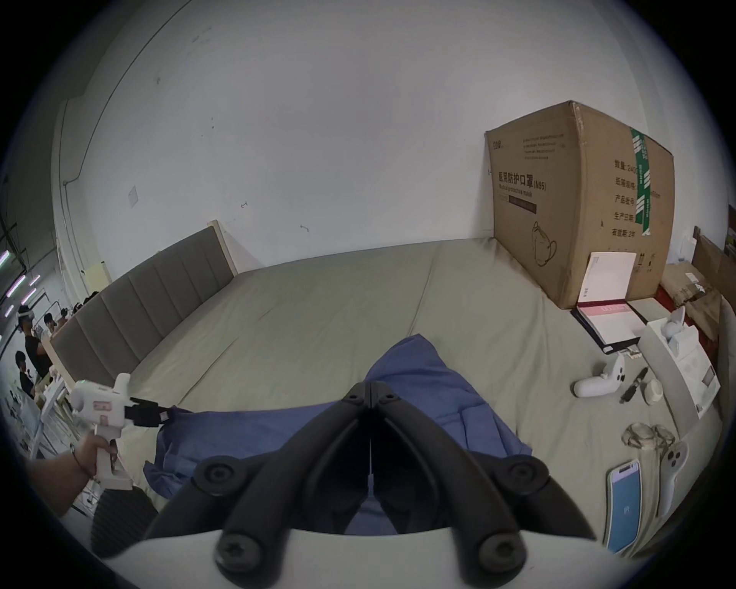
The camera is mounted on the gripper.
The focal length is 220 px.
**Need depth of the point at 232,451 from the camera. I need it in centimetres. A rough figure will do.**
Around 27 cm.

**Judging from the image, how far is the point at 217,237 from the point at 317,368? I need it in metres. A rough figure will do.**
About 1.17 m.

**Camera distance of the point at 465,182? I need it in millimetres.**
The depth is 822 mm.

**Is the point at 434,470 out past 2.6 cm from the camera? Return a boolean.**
True

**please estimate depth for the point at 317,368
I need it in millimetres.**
It's 431 mm away.

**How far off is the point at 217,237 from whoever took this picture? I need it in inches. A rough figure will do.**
43 in, roughly.

